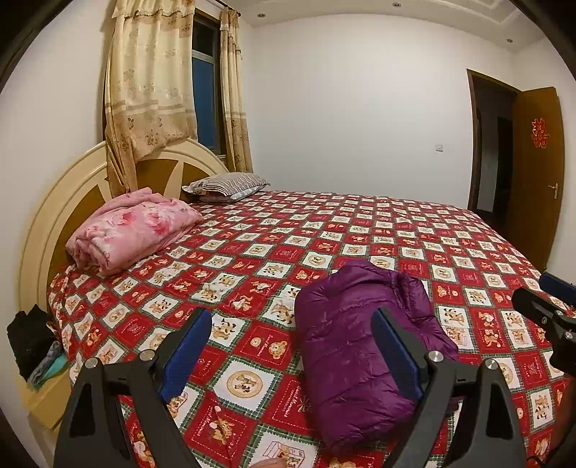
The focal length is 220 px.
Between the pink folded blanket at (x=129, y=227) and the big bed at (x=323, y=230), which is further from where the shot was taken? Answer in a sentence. Ranking the big bed at (x=323, y=230) and the pink folded blanket at (x=129, y=227) by depth, the farther comes out as the big bed.
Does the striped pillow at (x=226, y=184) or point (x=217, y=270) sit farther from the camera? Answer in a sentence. Ranking the striped pillow at (x=226, y=184) and point (x=217, y=270) by depth, the farther comes out as the striped pillow at (x=226, y=184).
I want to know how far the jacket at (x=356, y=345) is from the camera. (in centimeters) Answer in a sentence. In this image, the depth of the jacket at (x=356, y=345) is roughly 25.4 cm.
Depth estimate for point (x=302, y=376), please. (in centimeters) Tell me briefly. The camera sees point (x=302, y=376) at a depth of 29.1 cm.
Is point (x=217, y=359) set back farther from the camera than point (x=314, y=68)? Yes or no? No
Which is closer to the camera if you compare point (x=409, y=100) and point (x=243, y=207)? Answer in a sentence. Of point (x=409, y=100) and point (x=243, y=207), the shallower in depth is point (x=243, y=207).
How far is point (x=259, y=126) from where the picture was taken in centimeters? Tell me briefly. Point (x=259, y=126) is at a depth of 202.0 cm.
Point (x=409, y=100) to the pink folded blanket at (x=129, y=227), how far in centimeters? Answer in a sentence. The estimated distance from the pink folded blanket at (x=129, y=227) to point (x=409, y=100) is 237.1 cm.
